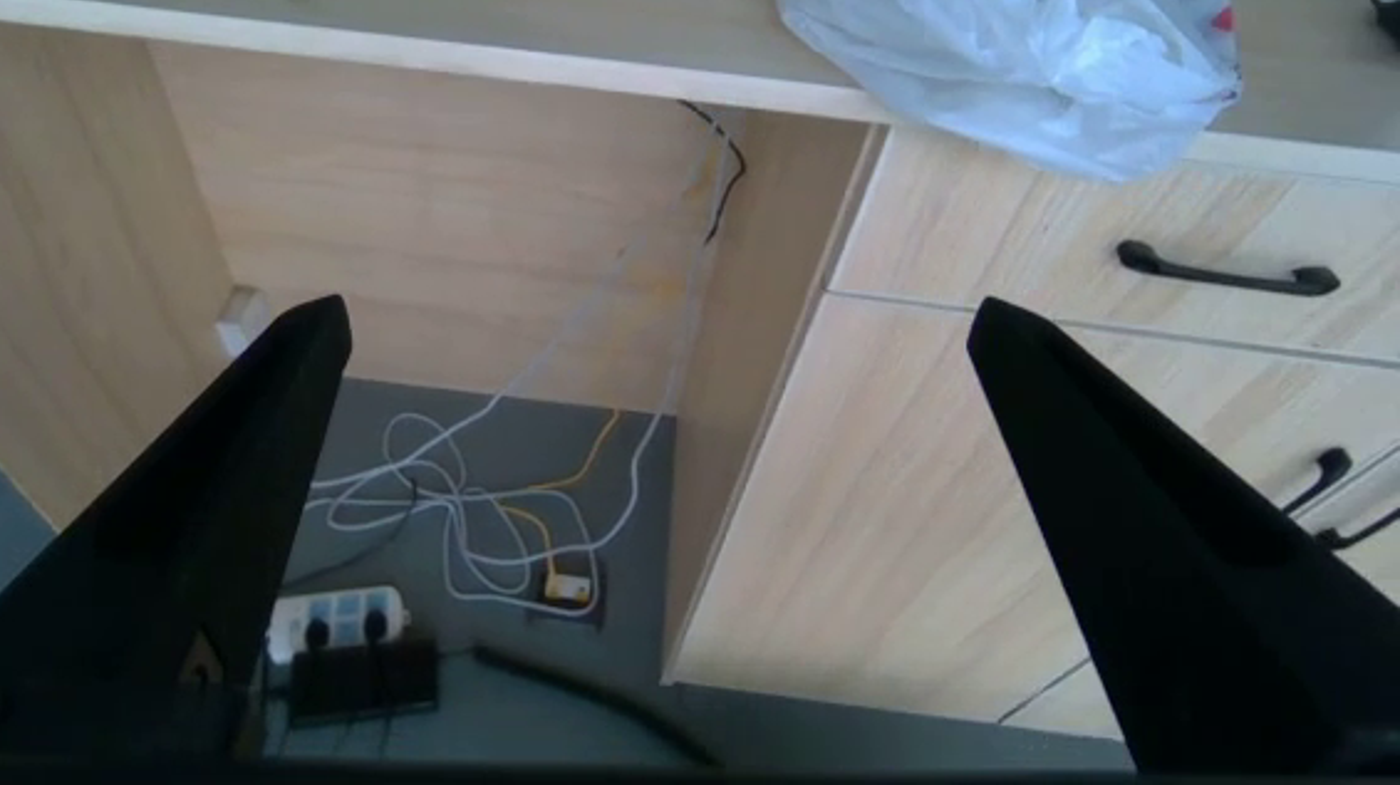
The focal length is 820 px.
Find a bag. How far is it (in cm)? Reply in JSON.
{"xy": [1014, 18], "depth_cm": 36.2}
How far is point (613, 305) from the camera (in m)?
1.232
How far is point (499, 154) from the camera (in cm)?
104.7
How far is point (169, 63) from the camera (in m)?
0.984
